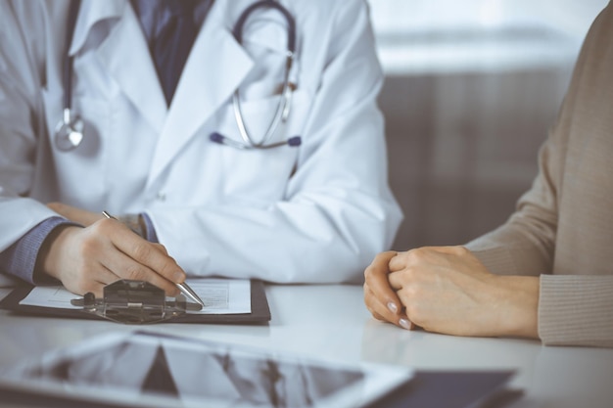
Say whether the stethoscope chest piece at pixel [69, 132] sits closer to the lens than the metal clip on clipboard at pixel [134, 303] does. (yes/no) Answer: No
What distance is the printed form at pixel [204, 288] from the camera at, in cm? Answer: 105.1
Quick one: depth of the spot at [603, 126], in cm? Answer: 109.4
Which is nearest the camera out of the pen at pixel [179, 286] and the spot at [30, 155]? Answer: pen at pixel [179, 286]
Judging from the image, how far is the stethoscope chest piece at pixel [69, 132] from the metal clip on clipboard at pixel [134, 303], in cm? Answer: 38.9
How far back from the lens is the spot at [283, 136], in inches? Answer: 51.2
